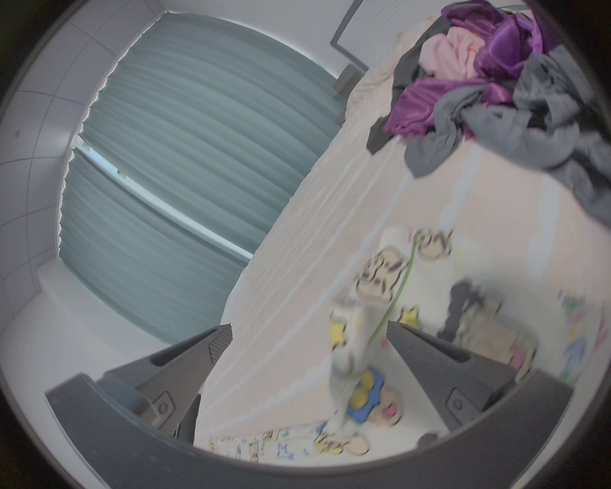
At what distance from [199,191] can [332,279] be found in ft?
4.289

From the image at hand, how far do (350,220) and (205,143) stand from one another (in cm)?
133.6

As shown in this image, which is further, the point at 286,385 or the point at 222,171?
the point at 222,171

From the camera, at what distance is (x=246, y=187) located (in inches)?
46.15

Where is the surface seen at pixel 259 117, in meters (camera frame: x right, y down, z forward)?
(-0.352, -0.965, 1.041)

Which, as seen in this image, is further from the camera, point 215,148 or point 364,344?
point 215,148

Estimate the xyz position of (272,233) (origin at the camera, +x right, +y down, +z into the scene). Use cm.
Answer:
(-16.1, -5.0, 79.4)

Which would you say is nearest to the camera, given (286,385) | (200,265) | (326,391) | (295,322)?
(326,391)

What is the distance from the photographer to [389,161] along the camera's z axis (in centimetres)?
21.7

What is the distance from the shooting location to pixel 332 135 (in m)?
1.210

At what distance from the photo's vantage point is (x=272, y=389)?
164 millimetres

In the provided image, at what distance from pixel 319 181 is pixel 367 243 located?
425 millimetres

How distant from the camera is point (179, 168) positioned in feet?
3.273

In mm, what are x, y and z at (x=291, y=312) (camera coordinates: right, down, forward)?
(-21, 103, 237)

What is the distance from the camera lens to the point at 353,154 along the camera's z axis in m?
0.378

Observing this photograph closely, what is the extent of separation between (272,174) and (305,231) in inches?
38.59

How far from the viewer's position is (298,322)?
0.676 feet

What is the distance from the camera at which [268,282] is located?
1.391 feet

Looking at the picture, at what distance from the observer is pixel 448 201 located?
10.8 centimetres

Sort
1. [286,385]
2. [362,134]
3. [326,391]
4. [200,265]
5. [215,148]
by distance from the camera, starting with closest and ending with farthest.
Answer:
[326,391]
[286,385]
[362,134]
[215,148]
[200,265]

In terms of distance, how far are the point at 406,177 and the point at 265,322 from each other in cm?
32.8

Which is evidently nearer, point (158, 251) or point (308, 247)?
point (308, 247)

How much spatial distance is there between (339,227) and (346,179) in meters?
0.145
